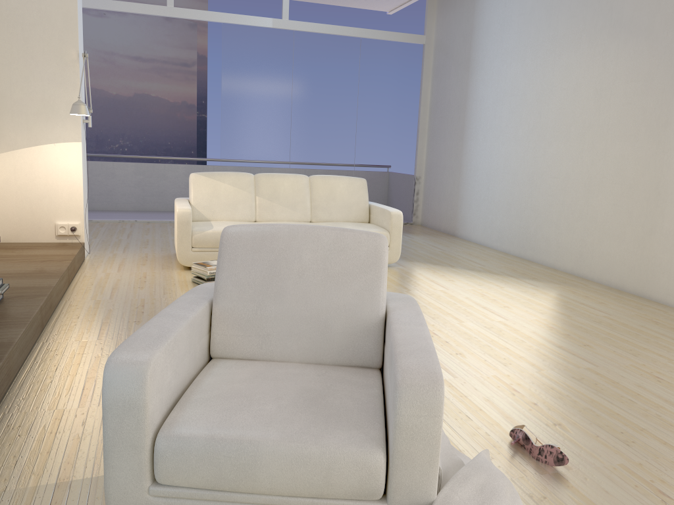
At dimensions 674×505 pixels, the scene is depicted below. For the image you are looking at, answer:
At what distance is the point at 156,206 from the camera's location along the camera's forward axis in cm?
915

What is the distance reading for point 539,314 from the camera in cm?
433

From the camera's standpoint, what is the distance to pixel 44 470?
202 centimetres

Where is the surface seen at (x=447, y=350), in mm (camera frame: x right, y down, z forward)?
(651, 581, 3444)

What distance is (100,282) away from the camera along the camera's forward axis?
184 inches

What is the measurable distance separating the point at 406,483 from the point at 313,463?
25cm

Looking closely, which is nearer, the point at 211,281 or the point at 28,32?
the point at 211,281

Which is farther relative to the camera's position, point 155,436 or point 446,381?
point 446,381

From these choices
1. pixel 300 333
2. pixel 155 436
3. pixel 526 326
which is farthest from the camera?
pixel 526 326

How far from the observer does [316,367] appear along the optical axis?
204cm

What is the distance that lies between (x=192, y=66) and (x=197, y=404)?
14036 millimetres

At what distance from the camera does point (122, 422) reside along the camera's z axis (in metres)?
1.57

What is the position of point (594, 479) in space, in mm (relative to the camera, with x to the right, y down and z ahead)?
(943, 830, 2137)

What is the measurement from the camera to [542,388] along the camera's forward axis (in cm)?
295

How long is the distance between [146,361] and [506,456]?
145 cm

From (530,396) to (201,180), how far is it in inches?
156

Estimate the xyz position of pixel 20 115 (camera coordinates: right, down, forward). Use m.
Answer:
(-2.78, -1.20, 5.12)

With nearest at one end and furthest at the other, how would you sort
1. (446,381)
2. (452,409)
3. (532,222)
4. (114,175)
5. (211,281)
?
(452,409), (446,381), (211,281), (532,222), (114,175)

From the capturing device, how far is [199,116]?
607 inches

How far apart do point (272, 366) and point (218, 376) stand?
0.20 meters

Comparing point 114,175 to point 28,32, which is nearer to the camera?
point 28,32

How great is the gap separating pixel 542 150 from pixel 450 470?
5.25 metres

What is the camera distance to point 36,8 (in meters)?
5.01
